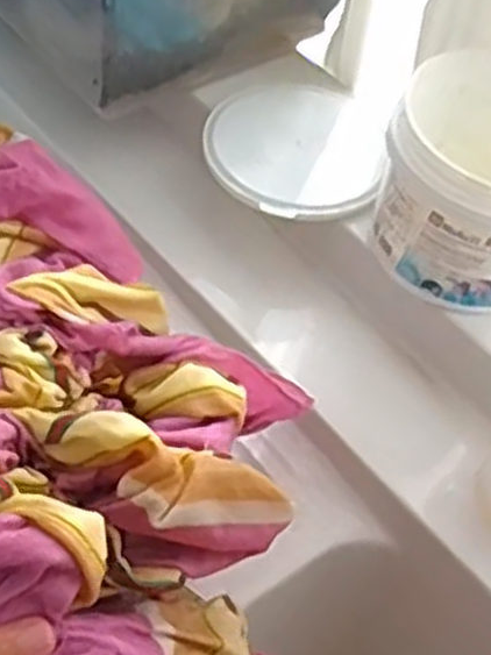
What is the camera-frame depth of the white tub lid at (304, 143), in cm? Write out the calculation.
Opposite edges: (202, 151), (385, 151)
True size parallel to the image plane ~ 12.2 cm
Size in the image = 385 - 202 = 183 px
Focal length ~ 930 px
Distance = focal length * true size / size in the image = 930 * 12.2 / 183 = 62.0 cm
